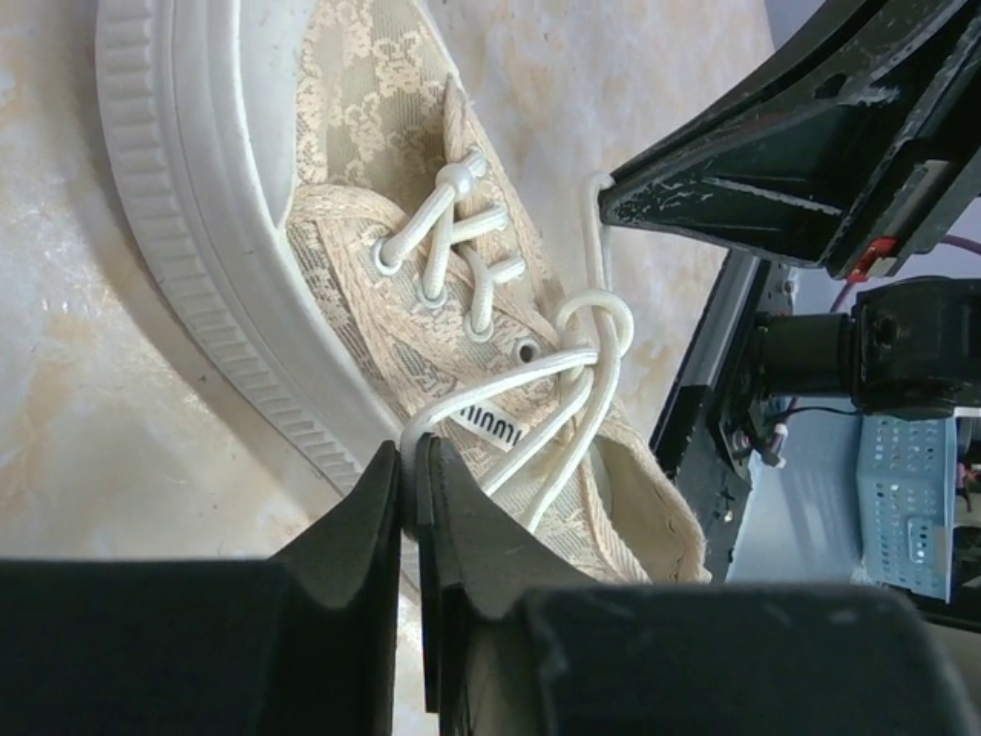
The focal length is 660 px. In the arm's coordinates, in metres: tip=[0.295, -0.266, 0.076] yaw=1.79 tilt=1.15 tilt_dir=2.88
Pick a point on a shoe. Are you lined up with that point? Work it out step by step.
Shoe: at (342, 249)
Where the gripper would land if it went straight down: (263, 445)
Error right in the image ≈ -0.012 m, ignoring height (the point only appears right of the landing spot because of the viewpoint)
Error up in the image ≈ 0.046 m
Image right, in the arm's axes = (cos(yaw), sin(yaw)) = (cos(1.79), sin(1.79)) = (-0.217, 0.976)
Image up, in the arm's axes = (-sin(yaw), cos(yaw)) = (-0.976, -0.217)
Move = error right × image right + error up × image up = -0.012 × (-0.217, 0.976) + 0.046 × (-0.976, -0.217) = (-0.042, -0.022) m
New position = tip + move = (0.295, -0.266) + (-0.042, -0.022) = (0.253, -0.288) m
Distance to move = √((-0.042)² + (-0.022)²) = 0.047 m
Lined up (within 0.02 m)? 0.047 ≥ 0.02, so no
